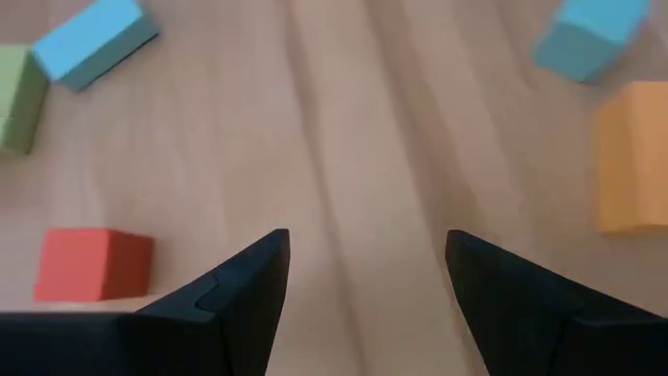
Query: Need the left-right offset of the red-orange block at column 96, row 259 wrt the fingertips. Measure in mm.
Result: 108 mm left.
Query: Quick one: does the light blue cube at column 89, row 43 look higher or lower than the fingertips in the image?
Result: Higher.
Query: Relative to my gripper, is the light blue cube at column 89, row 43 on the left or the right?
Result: Left.
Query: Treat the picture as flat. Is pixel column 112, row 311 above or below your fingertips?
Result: Below.
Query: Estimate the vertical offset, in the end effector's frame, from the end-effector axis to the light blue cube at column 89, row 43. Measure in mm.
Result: 69 mm up.
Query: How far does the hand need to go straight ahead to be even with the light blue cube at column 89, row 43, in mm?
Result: Roughly 101 mm.
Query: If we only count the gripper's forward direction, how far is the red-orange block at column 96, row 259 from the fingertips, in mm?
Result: Roughly 22 mm.
